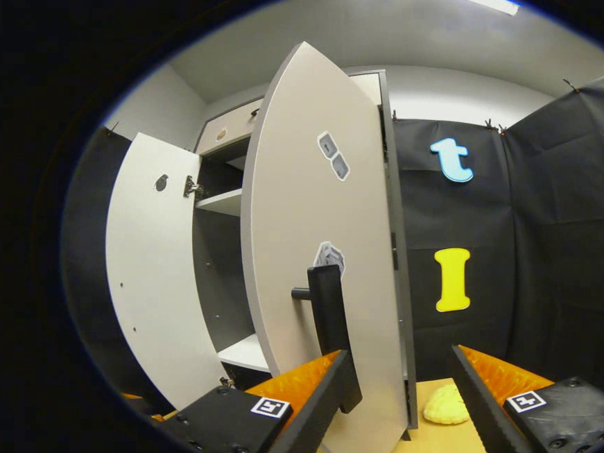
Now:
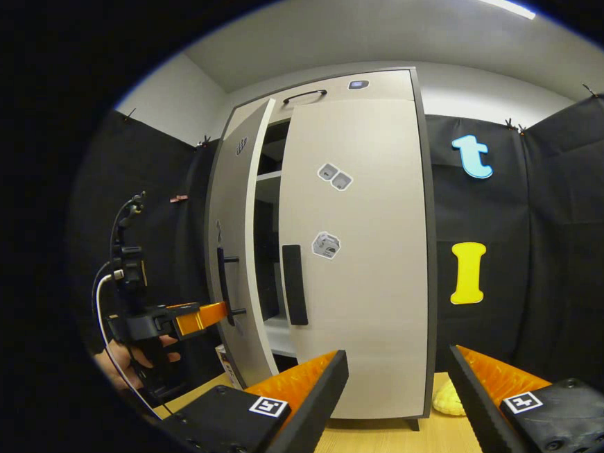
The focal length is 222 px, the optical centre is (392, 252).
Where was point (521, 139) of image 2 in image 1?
[502, 139]
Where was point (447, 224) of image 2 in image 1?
[428, 230]
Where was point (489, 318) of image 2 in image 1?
[477, 324]
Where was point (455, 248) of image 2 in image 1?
[437, 255]
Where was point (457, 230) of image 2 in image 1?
[438, 236]
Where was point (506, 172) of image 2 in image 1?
[487, 174]
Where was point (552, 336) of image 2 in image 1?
[543, 339]
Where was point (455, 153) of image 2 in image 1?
[434, 157]
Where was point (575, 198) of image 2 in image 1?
[559, 197]
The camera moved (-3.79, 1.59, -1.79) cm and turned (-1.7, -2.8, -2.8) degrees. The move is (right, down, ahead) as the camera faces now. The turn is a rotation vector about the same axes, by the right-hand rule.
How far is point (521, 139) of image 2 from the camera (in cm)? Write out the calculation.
Same point in image 1: (502, 139)
Lens distortion: too large to triangulate
Depth ≈ 98.2 cm
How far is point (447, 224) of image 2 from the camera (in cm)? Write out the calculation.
Same point in image 1: (428, 230)
Lens distortion: small
With the camera's turn undone = (428, 230) rotated by (1.7, 2.8, 2.8) degrees = (441, 225)
Disparity in x = 441 − 447 = -6 px, too small to triangulate
Depth ≈ 99.0 cm
